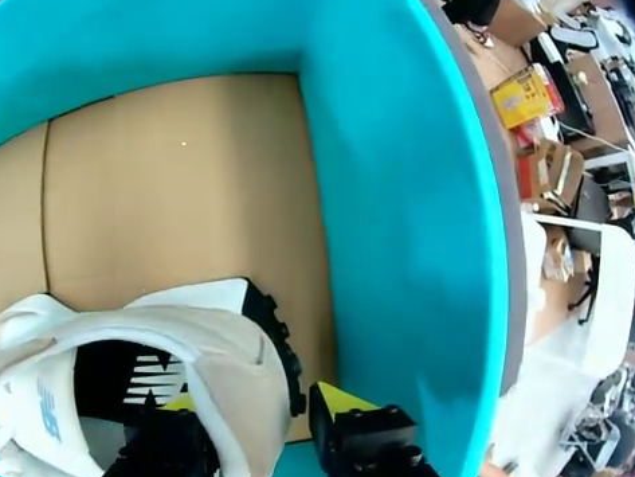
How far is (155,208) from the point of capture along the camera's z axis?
0.539 feet

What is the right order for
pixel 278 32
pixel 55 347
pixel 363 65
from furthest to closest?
1. pixel 278 32
2. pixel 363 65
3. pixel 55 347

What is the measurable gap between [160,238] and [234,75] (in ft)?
0.437

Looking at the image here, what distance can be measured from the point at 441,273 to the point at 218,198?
14.3cm

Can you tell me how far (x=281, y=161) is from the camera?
0.189 meters

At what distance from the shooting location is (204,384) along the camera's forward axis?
0.233 ft

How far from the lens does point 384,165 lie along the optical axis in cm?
10.8

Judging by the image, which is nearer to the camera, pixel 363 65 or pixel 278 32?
pixel 363 65

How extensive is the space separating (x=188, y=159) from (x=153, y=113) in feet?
0.163

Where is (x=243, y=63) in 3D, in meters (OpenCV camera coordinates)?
(-0.047, -0.129, 0.174)

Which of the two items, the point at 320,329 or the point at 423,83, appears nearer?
the point at 423,83

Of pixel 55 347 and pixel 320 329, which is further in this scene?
pixel 320 329

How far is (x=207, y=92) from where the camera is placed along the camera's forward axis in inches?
7.04

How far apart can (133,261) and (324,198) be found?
133 mm

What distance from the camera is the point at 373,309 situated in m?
0.131

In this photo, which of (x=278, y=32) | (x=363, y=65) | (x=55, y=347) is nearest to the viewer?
(x=55, y=347)

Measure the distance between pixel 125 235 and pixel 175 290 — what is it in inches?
2.11

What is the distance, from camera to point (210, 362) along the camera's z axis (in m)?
0.078

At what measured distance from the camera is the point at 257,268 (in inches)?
7.02

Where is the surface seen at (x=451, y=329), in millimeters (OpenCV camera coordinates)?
(43, 26, 78)

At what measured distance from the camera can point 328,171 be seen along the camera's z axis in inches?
6.75

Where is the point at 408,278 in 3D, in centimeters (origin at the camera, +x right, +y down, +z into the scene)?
(3.4, 1.4, 10.1)

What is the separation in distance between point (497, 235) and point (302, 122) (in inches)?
6.50
